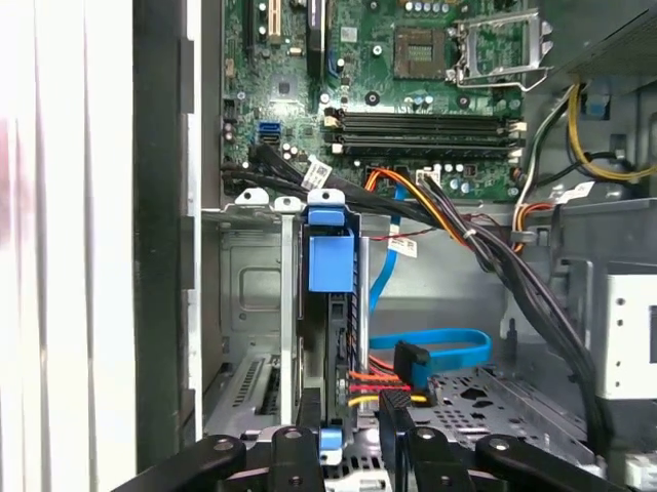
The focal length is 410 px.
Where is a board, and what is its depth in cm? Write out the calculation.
Pixel: (270, 86)
Edges: (225, 97), (522, 101)
Span in the image = √((522 - 225)² + (101 - 97)²) = 297 px
Actual span ≈ 24.4 cm
Distance = focal length · actual span / span in the image = 410 · 24.4 / 297 = 33.7 cm
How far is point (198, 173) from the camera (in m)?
0.18
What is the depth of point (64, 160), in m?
0.34
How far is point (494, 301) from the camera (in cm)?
35.9
